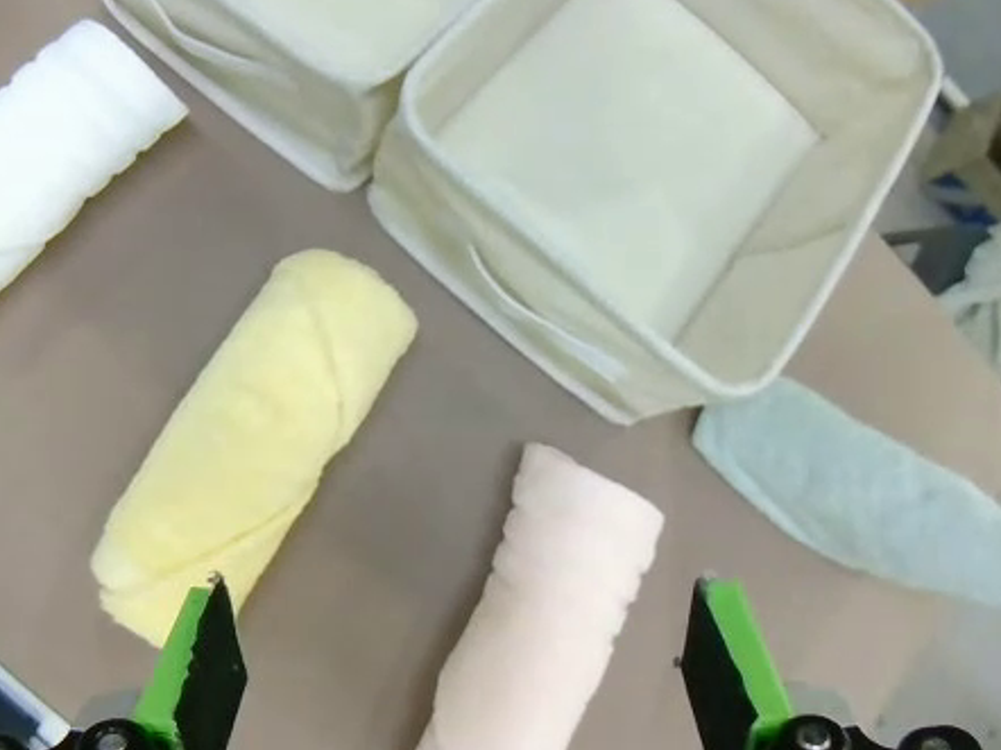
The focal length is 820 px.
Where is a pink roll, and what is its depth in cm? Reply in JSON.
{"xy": [533, 644], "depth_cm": 41.1}
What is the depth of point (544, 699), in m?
0.404
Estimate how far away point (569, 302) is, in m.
0.380
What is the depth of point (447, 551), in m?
0.476
